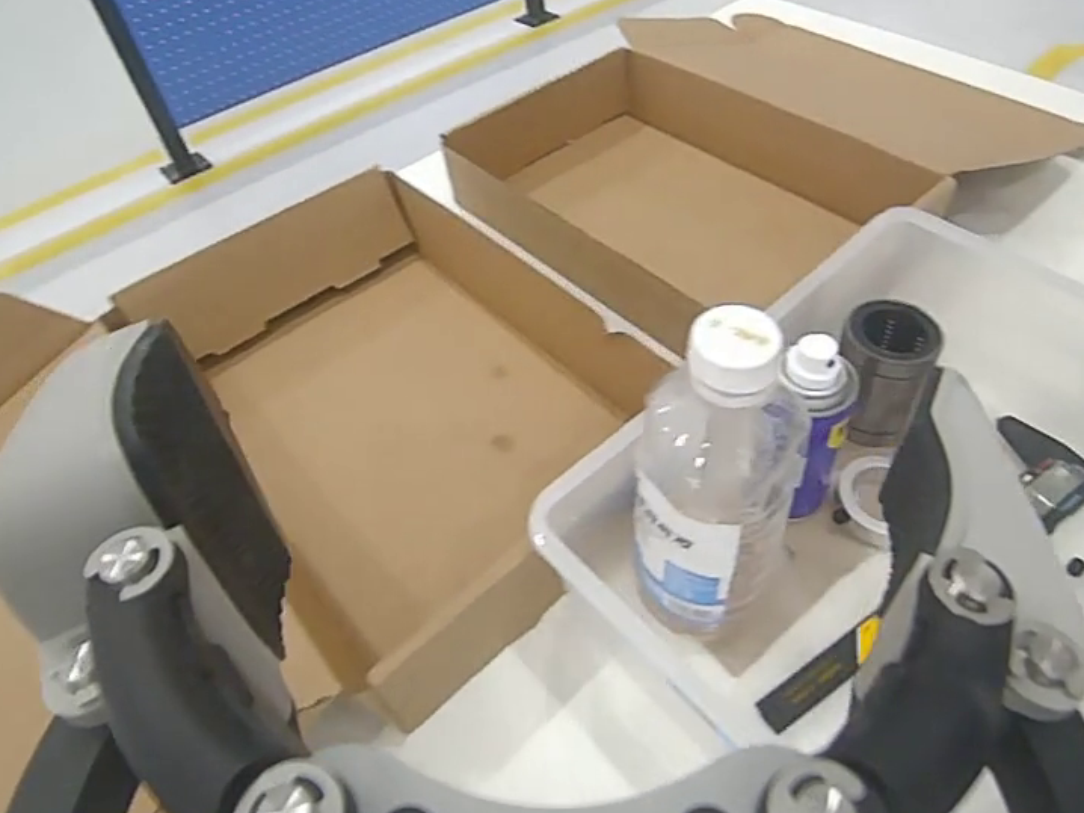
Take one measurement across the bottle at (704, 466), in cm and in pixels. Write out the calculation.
Real size ≈ 6.1 cm
Opposite edges: (635, 448), (794, 490)
Size in pixels = √((794 - 635)² + (490 - 448)²) = 164 px
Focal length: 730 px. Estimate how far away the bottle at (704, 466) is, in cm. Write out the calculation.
Distance from the camera = focal length × real size / size in pixels = 730 × 6.1 / 164 = 27.2 cm
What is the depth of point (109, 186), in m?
2.189
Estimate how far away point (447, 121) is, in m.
2.337
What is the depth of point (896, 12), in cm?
256.5
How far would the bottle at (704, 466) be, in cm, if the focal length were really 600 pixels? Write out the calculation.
Distance from the camera = focal length × real size / size in pixels = 600 × 6.1 / 164 = 22.3 cm
